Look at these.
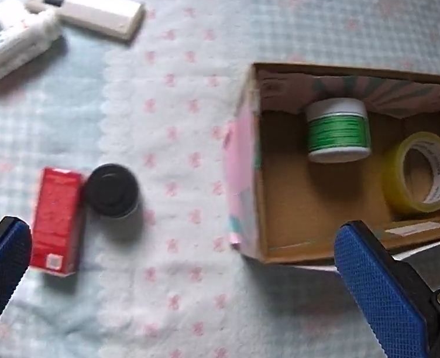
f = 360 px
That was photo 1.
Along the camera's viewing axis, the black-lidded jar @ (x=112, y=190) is 34 cm out.
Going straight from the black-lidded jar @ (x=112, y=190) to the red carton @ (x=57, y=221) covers 7 cm.
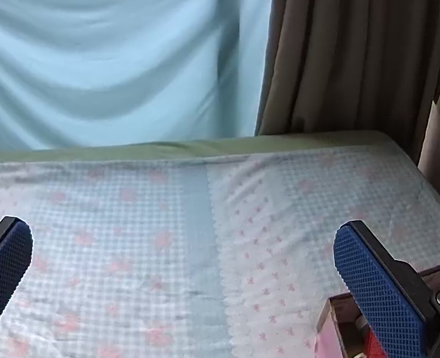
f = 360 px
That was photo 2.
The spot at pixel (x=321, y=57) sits 93 cm from the camera.
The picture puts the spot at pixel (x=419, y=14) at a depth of 83 cm.
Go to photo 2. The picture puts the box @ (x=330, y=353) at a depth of 49 cm.
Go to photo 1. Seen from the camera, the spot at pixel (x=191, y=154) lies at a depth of 40 cm.
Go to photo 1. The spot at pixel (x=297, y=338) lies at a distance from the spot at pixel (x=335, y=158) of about 20 cm.
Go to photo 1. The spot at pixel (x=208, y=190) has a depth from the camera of 39 cm.
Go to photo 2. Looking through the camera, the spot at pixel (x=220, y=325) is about 61 cm away.
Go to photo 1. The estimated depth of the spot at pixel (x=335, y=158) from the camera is 38 cm.
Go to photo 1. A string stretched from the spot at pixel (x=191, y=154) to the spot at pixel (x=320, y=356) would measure 28 cm.
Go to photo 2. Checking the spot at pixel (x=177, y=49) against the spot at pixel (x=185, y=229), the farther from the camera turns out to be the spot at pixel (x=177, y=49).
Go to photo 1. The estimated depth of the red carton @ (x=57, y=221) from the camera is 33 cm.
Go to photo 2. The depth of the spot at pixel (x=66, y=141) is 119 cm.
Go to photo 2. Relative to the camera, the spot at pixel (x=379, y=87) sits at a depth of 105 cm.
